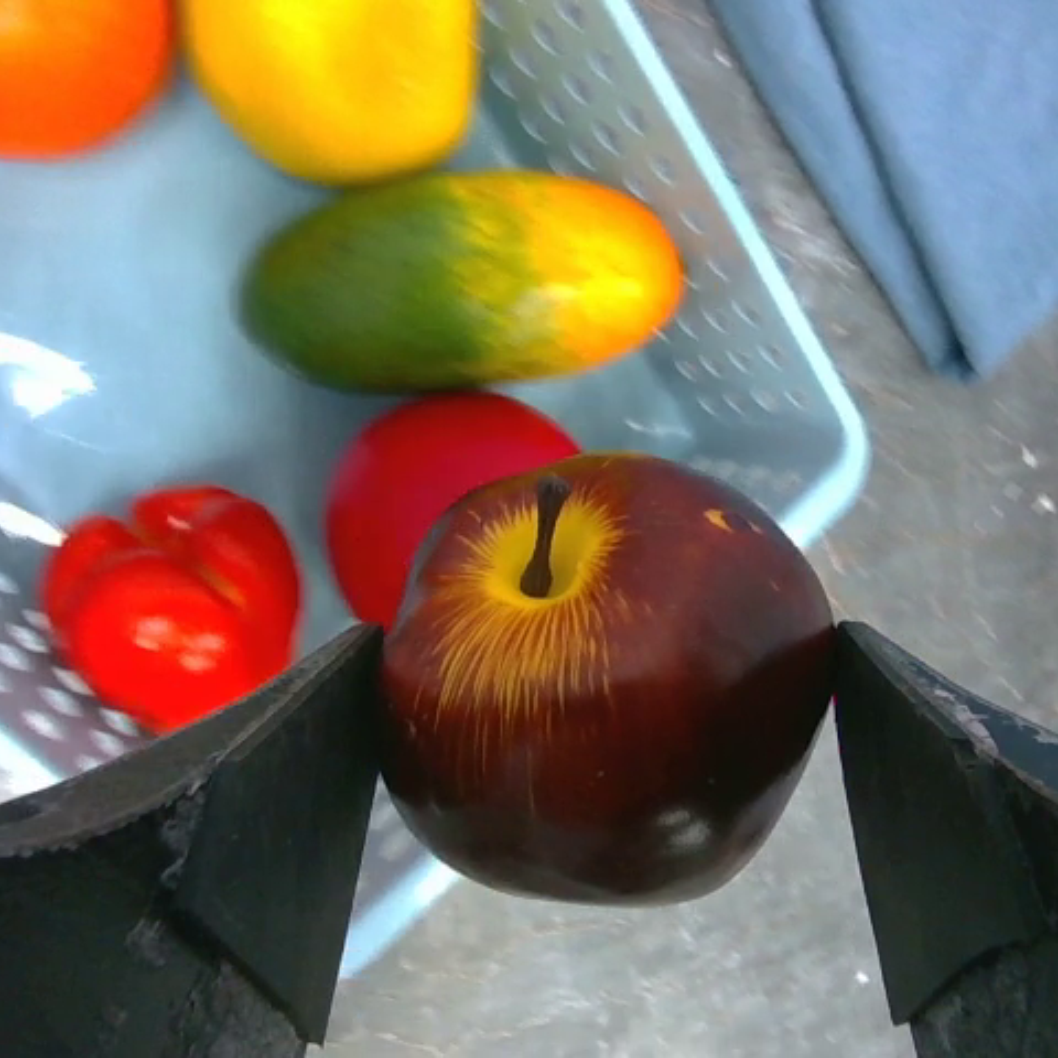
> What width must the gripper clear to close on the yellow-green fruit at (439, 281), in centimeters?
approx. 5.3 centimeters
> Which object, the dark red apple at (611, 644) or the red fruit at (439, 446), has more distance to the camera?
the red fruit
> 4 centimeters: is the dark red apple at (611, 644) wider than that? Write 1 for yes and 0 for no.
1
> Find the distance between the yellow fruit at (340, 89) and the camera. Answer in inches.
approx. 8.1 inches
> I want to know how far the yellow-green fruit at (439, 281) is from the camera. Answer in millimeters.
approx. 209 millimeters
